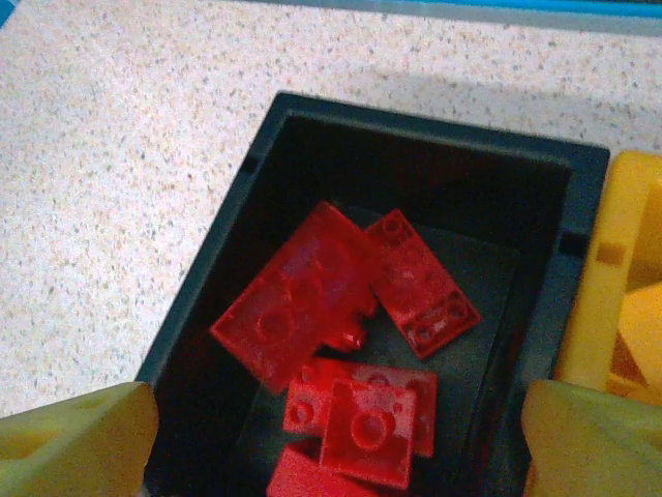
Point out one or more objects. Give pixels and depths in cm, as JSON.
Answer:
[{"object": "black bin", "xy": [434, 146], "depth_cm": 14.1}]

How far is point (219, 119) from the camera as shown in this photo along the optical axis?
0.271 m

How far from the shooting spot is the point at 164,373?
136mm

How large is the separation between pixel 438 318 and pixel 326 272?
0.059 m

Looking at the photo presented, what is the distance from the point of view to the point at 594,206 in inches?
4.64

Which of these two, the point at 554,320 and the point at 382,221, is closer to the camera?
the point at 554,320

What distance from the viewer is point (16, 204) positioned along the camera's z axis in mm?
294

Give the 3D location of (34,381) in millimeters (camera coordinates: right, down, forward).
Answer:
(-178, 77, 240)

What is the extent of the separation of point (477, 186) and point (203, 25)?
0.264m

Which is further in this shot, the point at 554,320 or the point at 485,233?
the point at 485,233

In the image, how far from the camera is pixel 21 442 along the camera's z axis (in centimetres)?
7.1

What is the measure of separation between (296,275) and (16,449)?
91mm

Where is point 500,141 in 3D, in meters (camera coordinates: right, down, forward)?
(0.055, -0.036, 0.132)

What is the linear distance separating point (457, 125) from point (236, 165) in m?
0.157

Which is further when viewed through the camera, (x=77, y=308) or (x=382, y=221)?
(x=77, y=308)

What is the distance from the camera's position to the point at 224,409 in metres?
0.177

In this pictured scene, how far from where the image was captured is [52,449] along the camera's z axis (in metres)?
0.062

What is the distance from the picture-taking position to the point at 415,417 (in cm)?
14.6
